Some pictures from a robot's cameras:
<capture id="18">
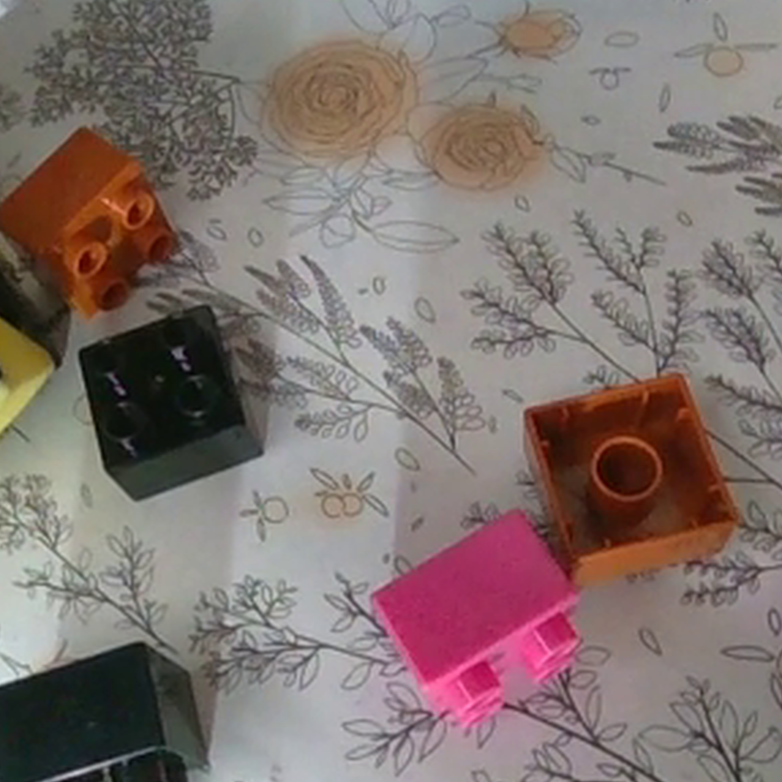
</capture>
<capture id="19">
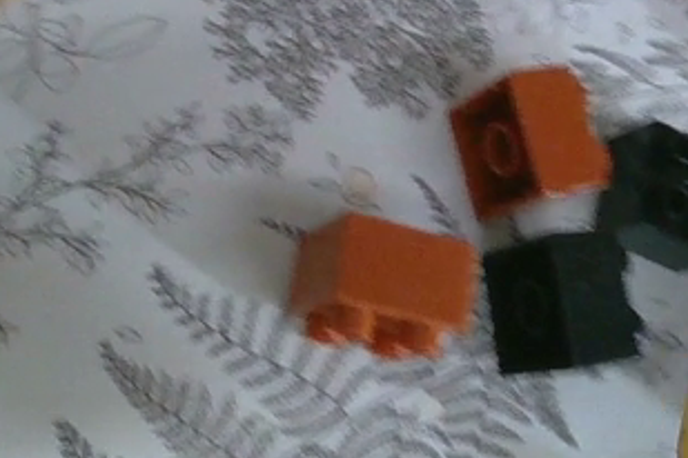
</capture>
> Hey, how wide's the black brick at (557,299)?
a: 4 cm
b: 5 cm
a
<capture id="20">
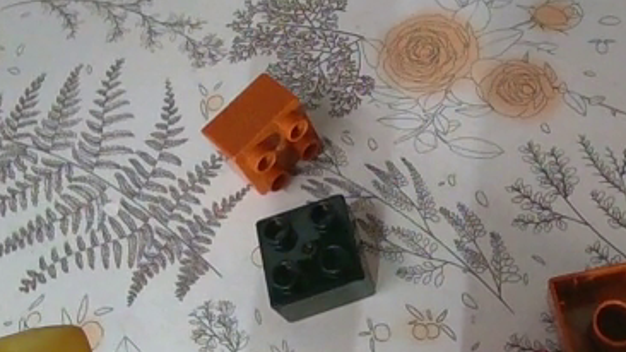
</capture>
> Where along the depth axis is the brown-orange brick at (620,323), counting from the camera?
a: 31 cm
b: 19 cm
b
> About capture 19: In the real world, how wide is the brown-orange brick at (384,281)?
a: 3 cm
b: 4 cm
b
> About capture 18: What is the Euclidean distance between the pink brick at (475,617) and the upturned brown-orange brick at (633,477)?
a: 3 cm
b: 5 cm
b
